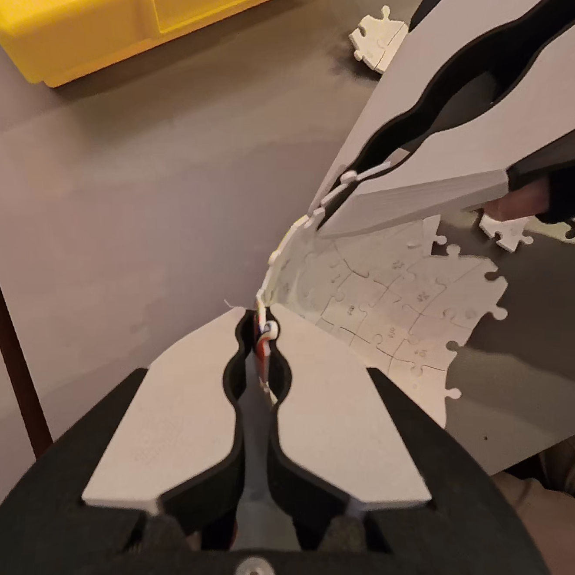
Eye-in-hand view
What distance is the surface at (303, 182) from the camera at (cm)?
21.6 cm

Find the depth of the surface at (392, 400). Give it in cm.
8.3 cm

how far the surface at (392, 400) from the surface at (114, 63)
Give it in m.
0.227 m

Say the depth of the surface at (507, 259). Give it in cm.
23.1 cm

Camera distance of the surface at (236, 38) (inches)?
9.0 in

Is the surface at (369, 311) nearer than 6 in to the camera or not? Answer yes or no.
no

